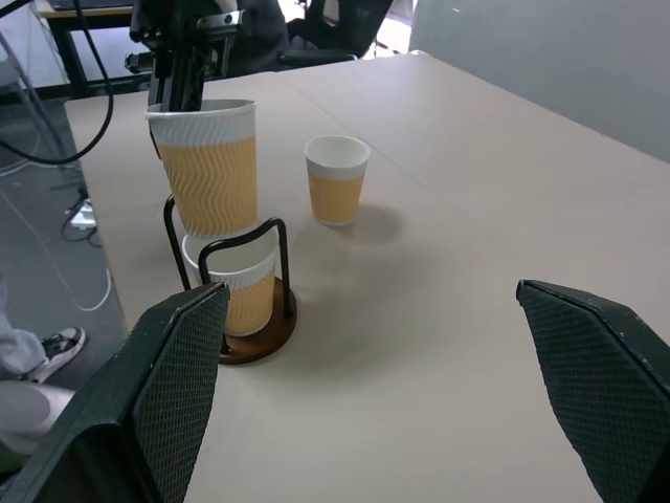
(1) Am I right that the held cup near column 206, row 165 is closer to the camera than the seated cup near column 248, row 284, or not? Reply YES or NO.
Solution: YES
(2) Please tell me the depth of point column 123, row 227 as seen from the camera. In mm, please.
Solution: Around 461 millimetres
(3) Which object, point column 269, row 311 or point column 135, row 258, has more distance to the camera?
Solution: Point column 135, row 258
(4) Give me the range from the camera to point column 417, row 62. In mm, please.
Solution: Around 954 millimetres
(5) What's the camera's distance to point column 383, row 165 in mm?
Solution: Around 583 millimetres
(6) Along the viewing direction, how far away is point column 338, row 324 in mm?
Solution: Around 374 millimetres
